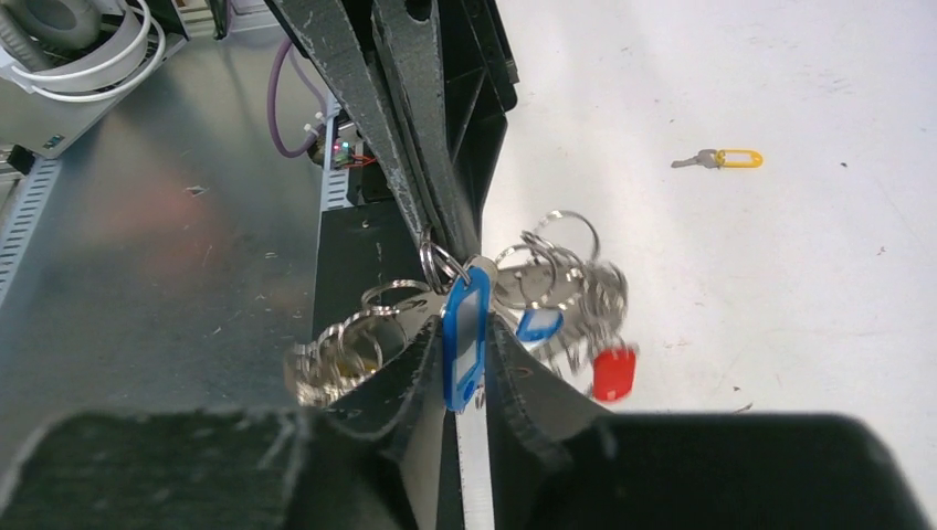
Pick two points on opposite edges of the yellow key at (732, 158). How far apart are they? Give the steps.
Actual span ≈ 5.0 cm
Edge pixels: (715, 158), (762, 158)
Apparent span = 762 − 715 = 47 px
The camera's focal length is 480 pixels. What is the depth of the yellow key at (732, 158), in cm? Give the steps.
Distance = focal length × actual span ÷ apparent span = 480 × 5.0 ÷ 47 = 51.1 cm
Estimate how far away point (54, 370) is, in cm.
44.6
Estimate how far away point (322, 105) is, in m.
0.588
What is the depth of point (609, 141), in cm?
52.0
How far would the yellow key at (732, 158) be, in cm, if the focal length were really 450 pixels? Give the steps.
Distance = focal length × actual span ÷ apparent span = 450 × 5.0 ÷ 47 = 47.9 cm
